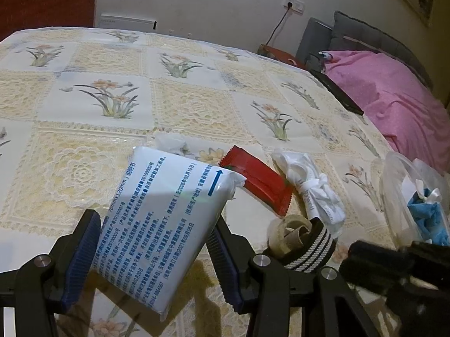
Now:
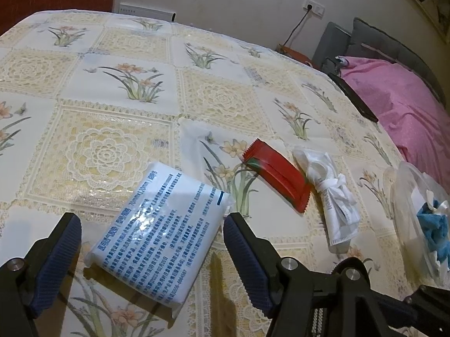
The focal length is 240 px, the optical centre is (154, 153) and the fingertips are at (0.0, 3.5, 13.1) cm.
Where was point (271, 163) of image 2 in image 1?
[248, 169]
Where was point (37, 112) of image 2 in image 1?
[16, 135]
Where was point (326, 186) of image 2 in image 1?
[307, 187]
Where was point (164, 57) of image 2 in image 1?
[138, 70]
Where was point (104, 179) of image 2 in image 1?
[81, 197]
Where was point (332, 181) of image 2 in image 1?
[313, 181]
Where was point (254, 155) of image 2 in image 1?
[230, 162]
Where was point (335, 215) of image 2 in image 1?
[318, 215]
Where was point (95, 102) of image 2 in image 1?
[71, 121]
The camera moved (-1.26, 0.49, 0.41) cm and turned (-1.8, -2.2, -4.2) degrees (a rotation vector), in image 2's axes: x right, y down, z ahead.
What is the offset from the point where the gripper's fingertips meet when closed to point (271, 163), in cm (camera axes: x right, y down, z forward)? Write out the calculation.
Match in image 1: (248, 169)
Lens distortion: too large to triangulate
Depth by eye: about 18.3 cm
Right of the camera: about 9.8 cm
Down from the camera: about 0.8 cm
Offset = (right, down, depth) - fingertips = (9.8, 0.8, 18.3) - (0.0, 3.5, 13.1) = (9.8, -2.7, 5.2) cm
Between the fingers? no
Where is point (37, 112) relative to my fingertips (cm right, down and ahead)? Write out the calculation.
Match in image 1: (16, 135)
Lens distortion: too large to triangulate
Depth by eye: about 18.1 cm
Right of the camera: about -9.7 cm
Down from the camera: about -3.4 cm
Offset = (right, down, depth) - fingertips = (-9.7, -3.4, 18.1) - (0.0, 3.5, 13.1) = (-9.7, -6.9, 5.0) cm
Between the fingers? no
